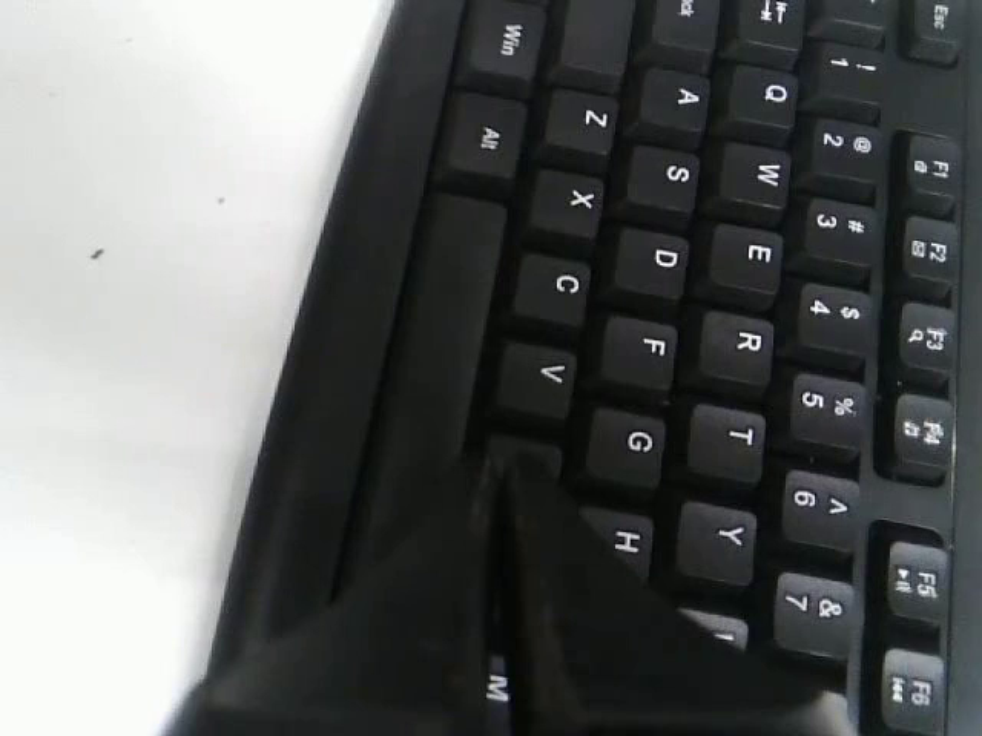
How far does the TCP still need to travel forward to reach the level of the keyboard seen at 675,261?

0.047 m.

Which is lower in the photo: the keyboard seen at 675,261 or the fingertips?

The fingertips.

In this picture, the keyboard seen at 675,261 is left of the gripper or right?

Right.

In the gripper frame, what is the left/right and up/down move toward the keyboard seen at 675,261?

Right 0.036 m, then up 0.034 m.

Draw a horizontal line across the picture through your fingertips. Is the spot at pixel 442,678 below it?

Yes.

